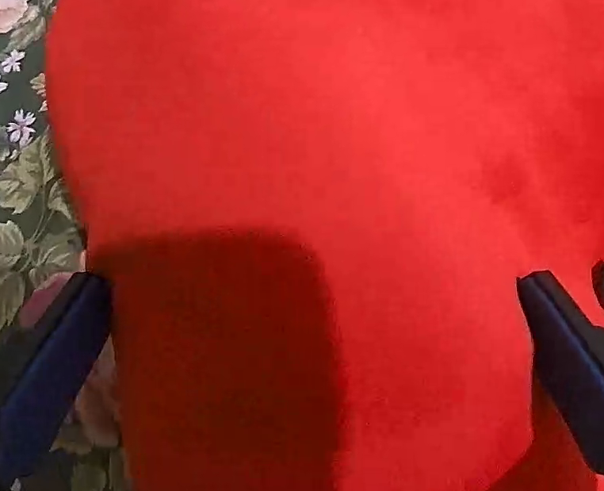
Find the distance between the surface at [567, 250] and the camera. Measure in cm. 13.6 cm
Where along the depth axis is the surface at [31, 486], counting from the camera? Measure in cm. 11.5 cm
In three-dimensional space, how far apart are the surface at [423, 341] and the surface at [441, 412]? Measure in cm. 1.5 cm
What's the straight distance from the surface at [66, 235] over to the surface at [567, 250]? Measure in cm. 15.8 cm
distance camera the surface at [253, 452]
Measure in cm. 8.9 cm
